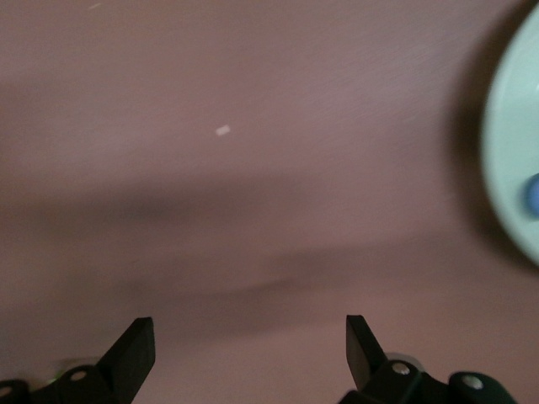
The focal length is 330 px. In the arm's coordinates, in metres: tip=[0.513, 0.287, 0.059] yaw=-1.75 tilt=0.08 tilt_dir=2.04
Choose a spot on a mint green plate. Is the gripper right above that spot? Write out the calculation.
Mint green plate: pixel (509, 146)
Going straight down, the gripper lands at: (260, 274)
Error right in the picture ≈ 0.155 m
Error up in the picture ≈ 0.085 m
Picture right, in the arm's axes = (cos(yaw), sin(yaw)) = (cos(-1.75), sin(-1.75)) = (-0.178, -0.984)
Picture up, in the arm's axes = (-sin(yaw), cos(yaw)) = (0.984, -0.178)
Move = error right × picture right + error up × picture up = 0.155 × (-0.178, -0.984) + 0.085 × (0.984, -0.178) = (0.056, -0.168) m
Goal = tip + move = (0.513, 0.287) + (0.056, -0.168) = (0.569, 0.119) m
Distance to move = √(0.056² + (-0.168)²) = 0.177 m
Lined up (within 0.02 m)? 0.177 ≥ 0.02, so no
